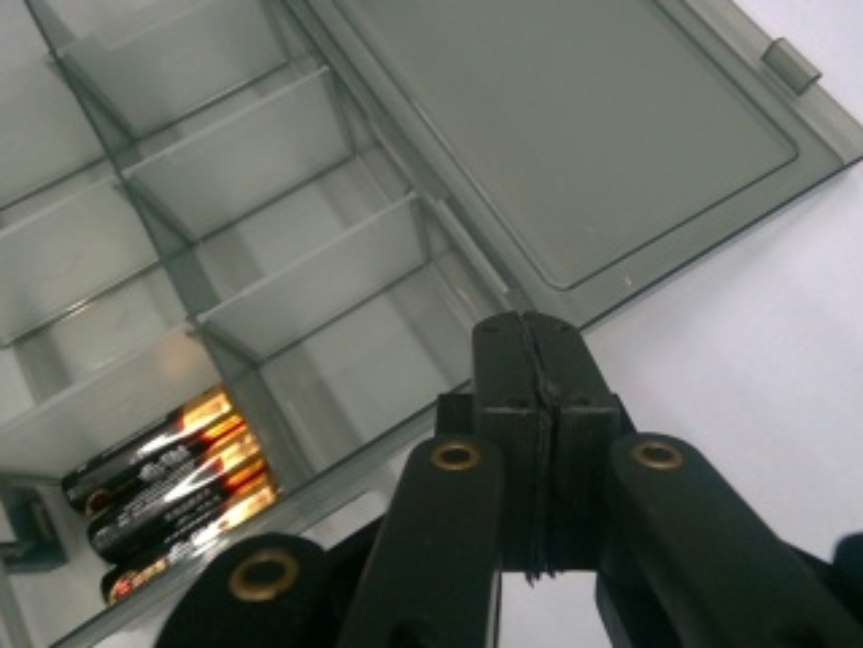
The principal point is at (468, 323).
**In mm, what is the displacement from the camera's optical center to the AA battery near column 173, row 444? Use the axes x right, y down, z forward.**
(-80, 33, 160)

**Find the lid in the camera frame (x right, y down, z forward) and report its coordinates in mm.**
(53, -70, 206)

